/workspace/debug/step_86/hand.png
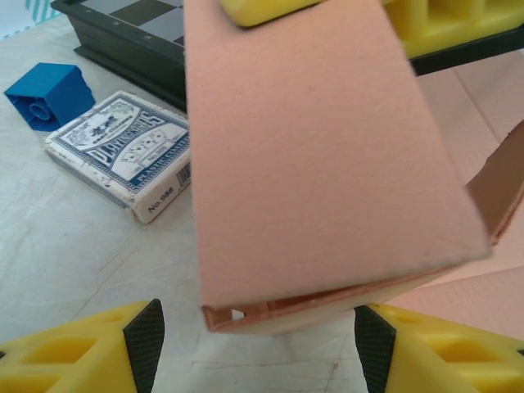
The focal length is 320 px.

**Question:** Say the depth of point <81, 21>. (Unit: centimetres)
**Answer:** Somewhere near 25.9 centimetres.

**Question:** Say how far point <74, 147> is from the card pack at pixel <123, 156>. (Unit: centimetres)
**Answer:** About 3.4 centimetres apart.

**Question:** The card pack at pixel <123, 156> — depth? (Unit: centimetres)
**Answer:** It's about 18.3 centimetres away.

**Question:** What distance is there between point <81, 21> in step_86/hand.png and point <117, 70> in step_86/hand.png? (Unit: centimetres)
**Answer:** That's roughly 4.5 centimetres.

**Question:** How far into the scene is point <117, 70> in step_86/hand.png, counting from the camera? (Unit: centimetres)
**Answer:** Point <117, 70> in step_86/hand.png sits about 26.7 centimetres away.

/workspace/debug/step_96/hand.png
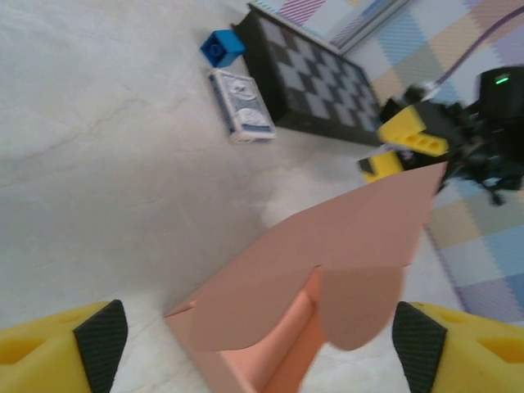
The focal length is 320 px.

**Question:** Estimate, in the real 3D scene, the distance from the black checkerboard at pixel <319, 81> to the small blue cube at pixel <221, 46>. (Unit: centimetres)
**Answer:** Around 18.7 centimetres.

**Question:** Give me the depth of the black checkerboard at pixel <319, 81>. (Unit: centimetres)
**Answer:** 51.2 centimetres.

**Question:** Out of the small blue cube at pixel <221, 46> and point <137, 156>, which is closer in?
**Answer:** Point <137, 156> sits closer.

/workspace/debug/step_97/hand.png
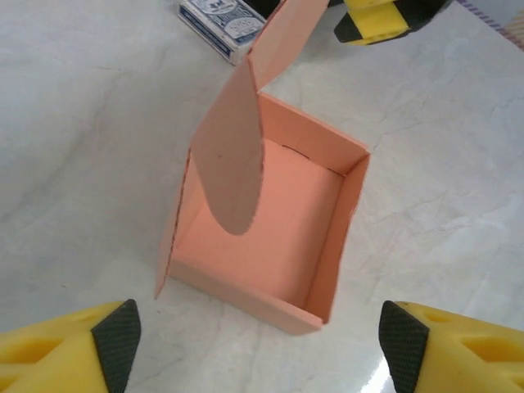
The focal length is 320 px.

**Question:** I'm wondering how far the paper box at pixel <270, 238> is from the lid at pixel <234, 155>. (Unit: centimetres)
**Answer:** It comes to 17.5 centimetres.

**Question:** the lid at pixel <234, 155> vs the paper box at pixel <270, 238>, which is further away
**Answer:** It's the paper box.

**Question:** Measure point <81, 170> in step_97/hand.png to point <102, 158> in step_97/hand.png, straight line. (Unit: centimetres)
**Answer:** Roughly 1.7 centimetres in a straight line.

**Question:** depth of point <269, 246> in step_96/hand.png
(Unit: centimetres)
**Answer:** It's 24.3 centimetres away.

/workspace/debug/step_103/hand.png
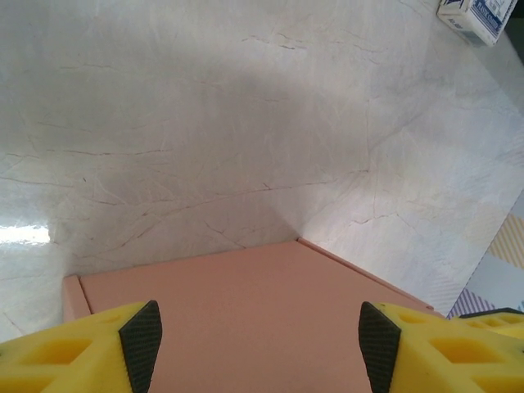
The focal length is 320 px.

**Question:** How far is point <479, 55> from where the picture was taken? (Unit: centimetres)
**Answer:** Roughly 27.6 centimetres from the viewpoint.

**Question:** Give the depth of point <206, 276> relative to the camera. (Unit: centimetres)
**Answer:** It's 17.0 centimetres away.

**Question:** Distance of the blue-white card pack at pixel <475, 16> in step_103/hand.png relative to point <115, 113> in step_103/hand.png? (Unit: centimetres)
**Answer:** About 23.7 centimetres, straight-line.

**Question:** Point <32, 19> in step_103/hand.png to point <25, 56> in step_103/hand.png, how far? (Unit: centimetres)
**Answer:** Roughly 1.2 centimetres in a straight line.

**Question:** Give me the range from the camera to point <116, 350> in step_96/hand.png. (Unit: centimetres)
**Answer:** About 8.7 centimetres.

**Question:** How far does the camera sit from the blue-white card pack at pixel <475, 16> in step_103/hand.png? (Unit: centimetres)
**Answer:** I'd say 21.4 centimetres.

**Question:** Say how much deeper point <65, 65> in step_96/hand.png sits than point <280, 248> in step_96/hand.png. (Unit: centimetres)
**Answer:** Just about 4.4 centimetres.

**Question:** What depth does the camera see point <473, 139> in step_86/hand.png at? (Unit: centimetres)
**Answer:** Its depth is about 20.1 centimetres.

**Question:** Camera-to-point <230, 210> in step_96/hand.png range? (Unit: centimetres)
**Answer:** Depth: 32.3 centimetres.

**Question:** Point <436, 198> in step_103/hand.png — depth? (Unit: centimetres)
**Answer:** Roughly 35.3 centimetres from the viewpoint.

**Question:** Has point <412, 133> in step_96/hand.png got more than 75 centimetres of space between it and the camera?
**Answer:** No.

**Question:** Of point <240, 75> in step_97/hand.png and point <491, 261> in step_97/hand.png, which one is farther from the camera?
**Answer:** I'd go with point <491, 261> in step_97/hand.png.

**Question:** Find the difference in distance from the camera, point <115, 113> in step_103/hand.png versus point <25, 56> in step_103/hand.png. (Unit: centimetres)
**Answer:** Something like 2.4 centimetres.

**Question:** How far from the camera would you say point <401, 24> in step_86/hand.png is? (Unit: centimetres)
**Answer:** The camera is 6.5 centimetres from point <401, 24> in step_86/hand.png.

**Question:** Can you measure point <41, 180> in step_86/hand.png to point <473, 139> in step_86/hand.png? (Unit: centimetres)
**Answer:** My estimate is 27.4 centimetres.

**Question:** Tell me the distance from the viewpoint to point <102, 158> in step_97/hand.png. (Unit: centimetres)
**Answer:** Roughly 24.0 centimetres from the viewpoint.

